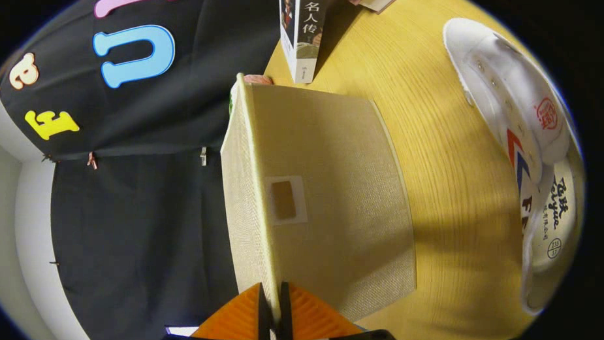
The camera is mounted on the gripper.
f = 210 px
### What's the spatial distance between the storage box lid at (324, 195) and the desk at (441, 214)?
That's roughly 133 millimetres.

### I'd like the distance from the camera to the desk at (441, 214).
Maybe 186 millimetres.

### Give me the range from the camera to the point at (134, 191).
About 913 millimetres from the camera.

